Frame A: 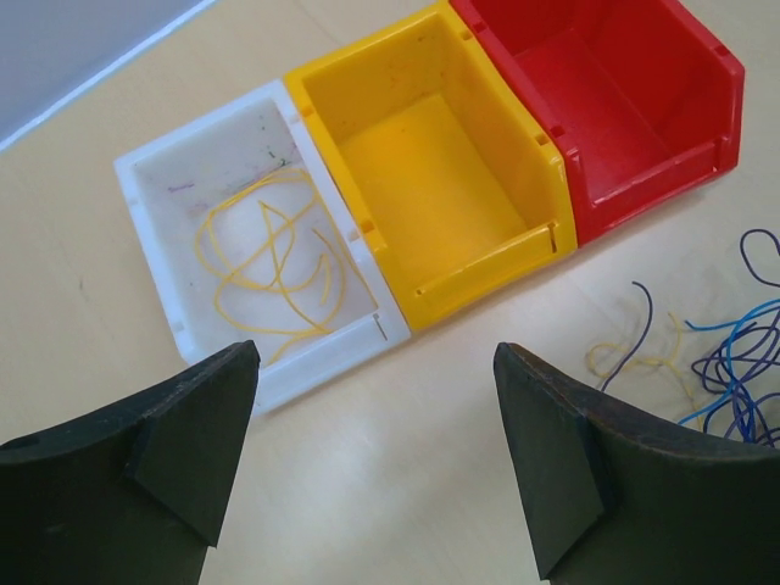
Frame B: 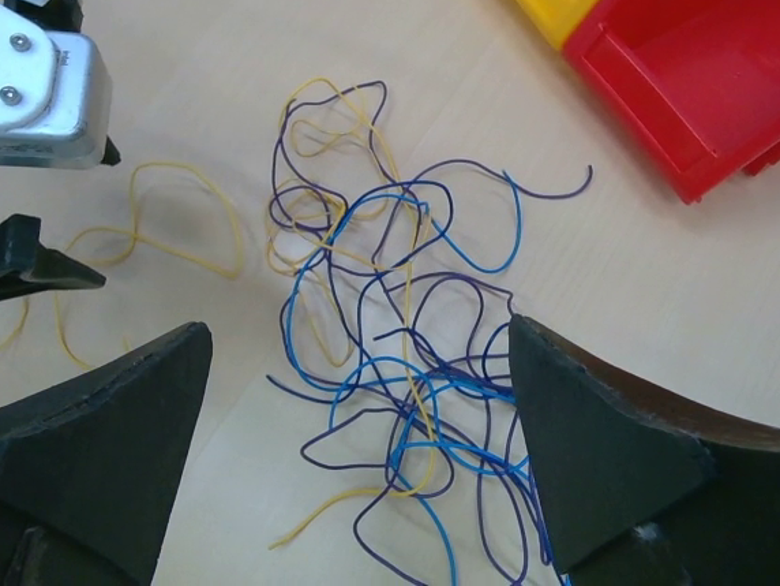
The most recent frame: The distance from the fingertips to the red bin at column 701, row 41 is 32.3 cm.
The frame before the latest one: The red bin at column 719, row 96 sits 28.5 cm from the gripper's fingertips.
